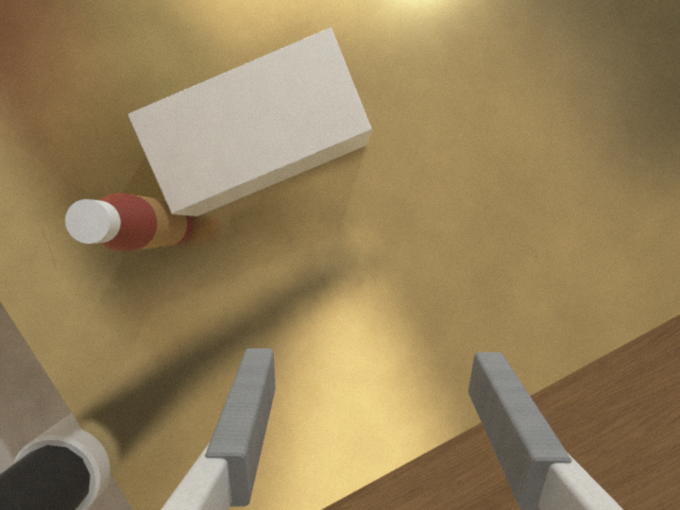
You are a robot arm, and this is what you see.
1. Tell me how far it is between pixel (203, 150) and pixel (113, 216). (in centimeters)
approximately 9.5 cm
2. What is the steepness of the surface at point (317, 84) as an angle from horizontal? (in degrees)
approximately 0 deg
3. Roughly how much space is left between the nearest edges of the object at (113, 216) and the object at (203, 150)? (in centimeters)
approximately 0.6 cm
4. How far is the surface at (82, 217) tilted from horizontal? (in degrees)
approximately 0 deg
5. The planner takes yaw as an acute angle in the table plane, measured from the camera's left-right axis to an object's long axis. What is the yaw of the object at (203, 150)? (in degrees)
approximately 23 deg
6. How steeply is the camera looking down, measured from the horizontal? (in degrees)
approximately 86 deg
